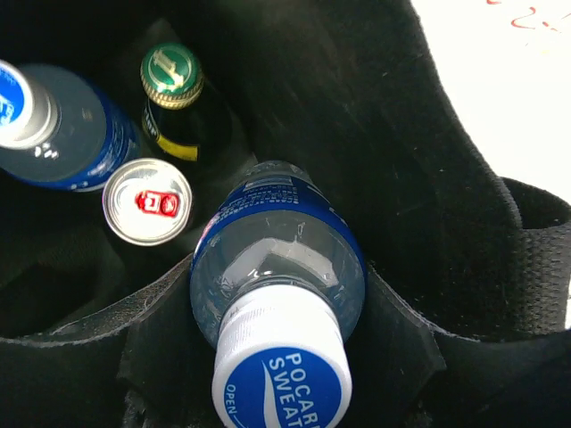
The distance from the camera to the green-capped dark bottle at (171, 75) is 159 mm.
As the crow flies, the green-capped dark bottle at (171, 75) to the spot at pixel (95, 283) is 148 mm.
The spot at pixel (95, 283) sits 228 mm from the camera.
